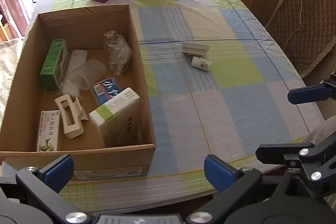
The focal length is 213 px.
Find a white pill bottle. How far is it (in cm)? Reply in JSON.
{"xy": [200, 63], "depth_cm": 48.9}
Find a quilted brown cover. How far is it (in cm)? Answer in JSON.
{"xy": [309, 23], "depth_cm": 73.4}
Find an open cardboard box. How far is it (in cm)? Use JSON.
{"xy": [112, 161], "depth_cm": 27.4}
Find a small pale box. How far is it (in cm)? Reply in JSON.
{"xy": [195, 49], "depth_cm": 48.6}
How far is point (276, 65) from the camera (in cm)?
53.3
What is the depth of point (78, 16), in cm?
43.6
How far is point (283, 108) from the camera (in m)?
0.450
